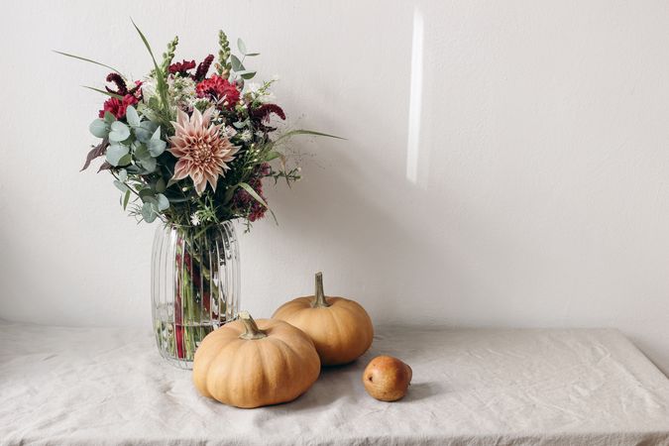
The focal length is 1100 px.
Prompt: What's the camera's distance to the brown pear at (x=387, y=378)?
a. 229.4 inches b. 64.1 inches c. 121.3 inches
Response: b.

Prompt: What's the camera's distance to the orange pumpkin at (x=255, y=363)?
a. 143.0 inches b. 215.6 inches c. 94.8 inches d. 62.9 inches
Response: d.

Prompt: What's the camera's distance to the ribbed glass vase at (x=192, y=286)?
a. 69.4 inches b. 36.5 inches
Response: a.

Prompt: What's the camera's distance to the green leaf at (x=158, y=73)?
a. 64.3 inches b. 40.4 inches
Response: a.

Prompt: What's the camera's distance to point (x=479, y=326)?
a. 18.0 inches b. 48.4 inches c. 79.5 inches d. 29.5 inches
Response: c.

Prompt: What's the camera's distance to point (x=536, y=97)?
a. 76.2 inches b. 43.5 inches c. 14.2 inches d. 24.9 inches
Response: a.

